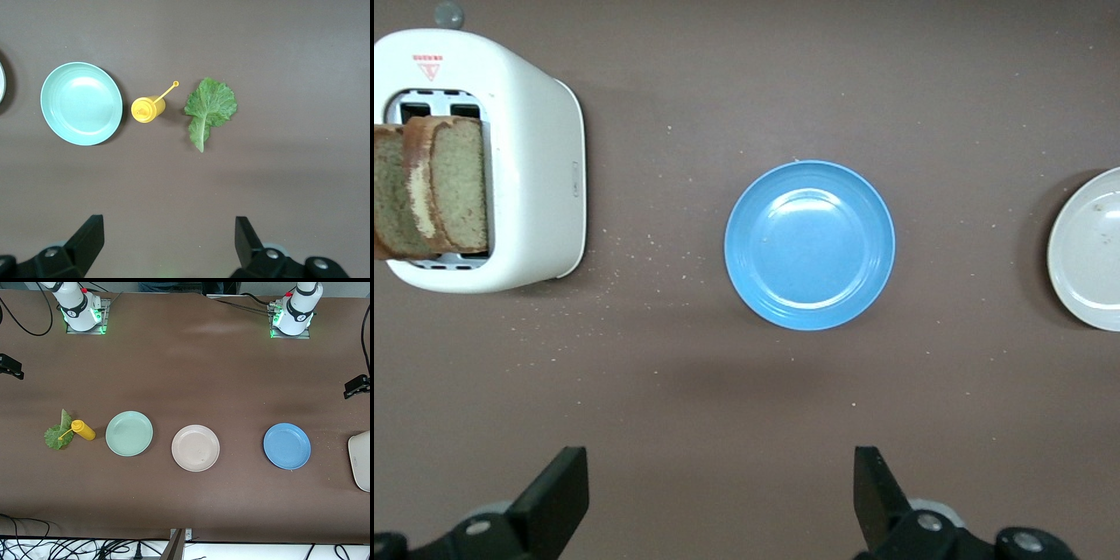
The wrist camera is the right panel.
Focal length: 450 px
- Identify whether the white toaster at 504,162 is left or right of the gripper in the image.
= left
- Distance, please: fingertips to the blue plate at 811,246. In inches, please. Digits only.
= 15.9
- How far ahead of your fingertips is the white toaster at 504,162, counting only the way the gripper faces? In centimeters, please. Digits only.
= 22.9
